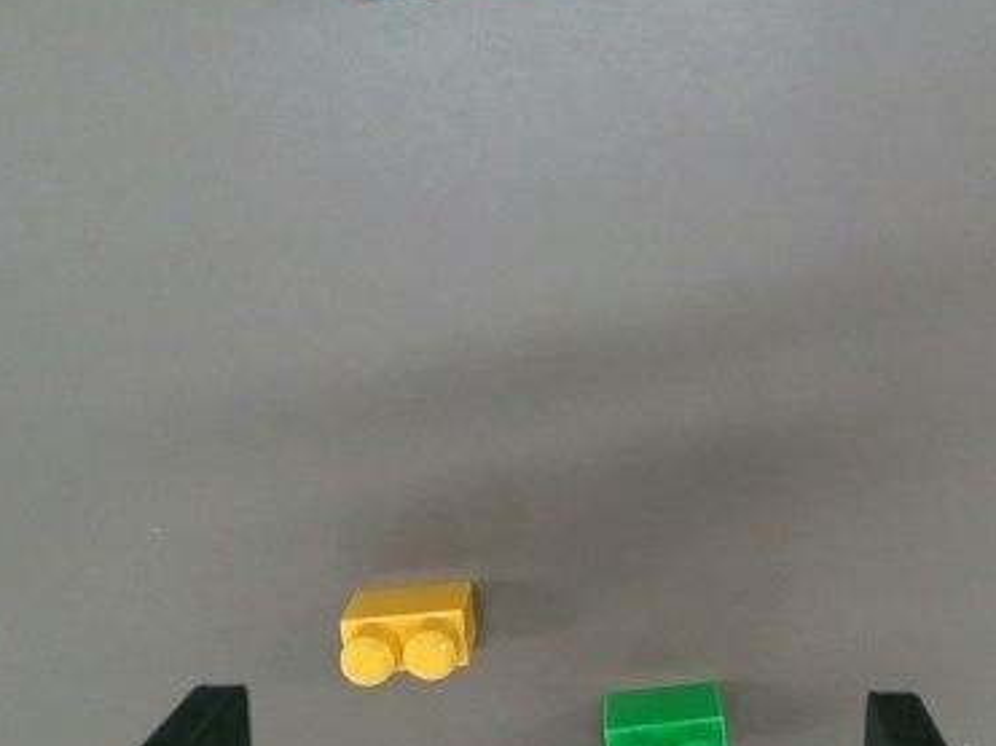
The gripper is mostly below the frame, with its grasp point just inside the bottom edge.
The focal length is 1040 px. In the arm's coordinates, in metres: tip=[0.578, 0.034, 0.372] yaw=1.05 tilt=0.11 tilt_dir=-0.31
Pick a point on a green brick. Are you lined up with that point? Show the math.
Green brick: at (659, 731)
Spot straight below the gripper: (592, 300)
Offset right in the image ≈ 0.030 m
Offset up in the image ≈ -0.221 m
Image right, in the arm's axes = (cos(yaw), sin(yaw)) = (cos(1.05), sin(1.05)) = (0.498, 0.867)
Image up, in the arm's axes = (-sin(yaw), cos(yaw)) = (-0.867, 0.498)
Move = offset right × image right + offset up × image up = 0.030 × (0.498, 0.867) + (-0.221) × (-0.867, 0.498) = (0.207, -0.084) m
Goal = tip + move = (0.578, 0.034) + (0.207, -0.084) = (0.785, -0.050) m
Distance to move = √(0.207² + (-0.084)²) = 0.223 m
Lined up (within 0.02 m)? 0.223 ≥ 0.02, so no
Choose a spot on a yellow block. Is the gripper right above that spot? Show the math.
Yellow block: at (409, 629)
Spot straight below the gripper: (592, 300)
Offset right in the image ≈ -0.095 m
Offset up in the image ≈ -0.157 m
Image right, in the arm's axes = (cos(yaw), sin(yaw)) = (cos(1.05), sin(1.05)) = (0.498, 0.867)
Image up, in the arm's axes = (-sin(yaw), cos(yaw)) = (-0.867, 0.498)
Move = offset right × image right + offset up × image up = -0.095 × (0.498, 0.867) + (-0.157) × (-0.867, 0.498) = (0.089, -0.161) m
Goal = tip + move = (0.578, 0.034) + (0.089, -0.161) = (0.667, -0.127) m
Distance to move = √(0.089² + (-0.161)²) = 0.184 m
Lined up (within 0.02 m)? 0.184 ≥ 0.02, so no
